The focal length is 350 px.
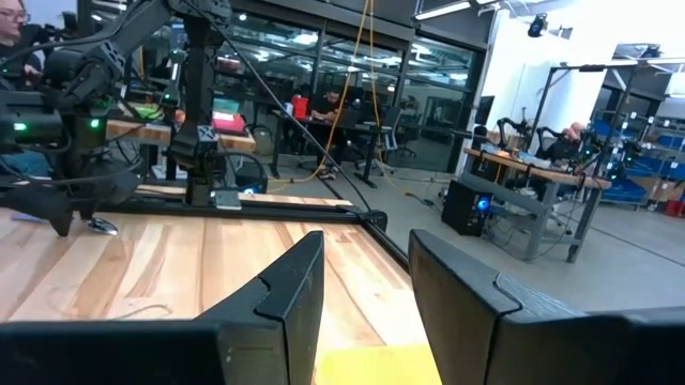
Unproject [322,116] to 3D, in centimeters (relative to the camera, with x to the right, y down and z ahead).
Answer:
(-22.8, -95.6, 442.9)

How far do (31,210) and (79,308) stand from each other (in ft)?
0.530

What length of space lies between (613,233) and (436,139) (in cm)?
264.5

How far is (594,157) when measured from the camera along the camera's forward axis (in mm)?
3215

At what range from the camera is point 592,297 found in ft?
8.964

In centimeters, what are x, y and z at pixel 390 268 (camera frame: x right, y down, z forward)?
(9.1, 14.2, 64.1)

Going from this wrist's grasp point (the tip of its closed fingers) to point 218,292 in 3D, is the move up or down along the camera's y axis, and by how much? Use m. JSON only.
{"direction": "down", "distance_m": 0.120}

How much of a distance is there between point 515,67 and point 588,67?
1394 mm

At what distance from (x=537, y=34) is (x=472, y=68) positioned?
95.4cm

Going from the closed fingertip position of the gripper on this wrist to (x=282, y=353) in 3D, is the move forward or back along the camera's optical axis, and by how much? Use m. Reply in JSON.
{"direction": "back", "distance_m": 0.051}

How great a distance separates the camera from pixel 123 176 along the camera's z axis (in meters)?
0.529

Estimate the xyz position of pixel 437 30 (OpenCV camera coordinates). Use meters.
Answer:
(1.408, -2.349, 5.062)

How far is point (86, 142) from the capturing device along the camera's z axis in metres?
0.486

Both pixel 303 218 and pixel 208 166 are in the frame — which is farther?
pixel 303 218

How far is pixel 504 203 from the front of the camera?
11.724 feet

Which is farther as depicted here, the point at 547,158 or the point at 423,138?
the point at 423,138

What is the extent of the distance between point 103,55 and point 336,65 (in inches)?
178.57

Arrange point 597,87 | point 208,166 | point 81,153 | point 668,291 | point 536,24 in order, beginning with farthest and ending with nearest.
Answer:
point 536,24 → point 597,87 → point 668,291 → point 208,166 → point 81,153

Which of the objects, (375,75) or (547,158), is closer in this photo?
(547,158)

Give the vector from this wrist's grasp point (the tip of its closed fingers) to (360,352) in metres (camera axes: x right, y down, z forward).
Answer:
(0.007, 0.129, 0.209)

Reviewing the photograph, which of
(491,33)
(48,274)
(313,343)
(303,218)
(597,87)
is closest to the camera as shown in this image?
(313,343)

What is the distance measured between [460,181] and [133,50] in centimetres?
366.0

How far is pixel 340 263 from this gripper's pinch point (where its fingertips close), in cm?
52.7

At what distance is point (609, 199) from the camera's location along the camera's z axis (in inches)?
212.73

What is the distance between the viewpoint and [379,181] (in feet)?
16.912

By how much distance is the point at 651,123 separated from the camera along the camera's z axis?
5.032m

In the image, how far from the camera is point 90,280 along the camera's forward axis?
44.6 cm
